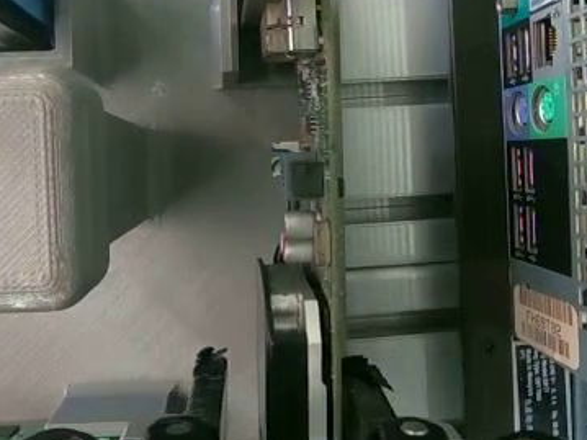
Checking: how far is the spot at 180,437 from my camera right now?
about 9.9 cm
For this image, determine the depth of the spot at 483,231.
about 20.9 cm
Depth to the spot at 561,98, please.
about 17.2 cm
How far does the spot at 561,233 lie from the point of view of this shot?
about 17.8 cm
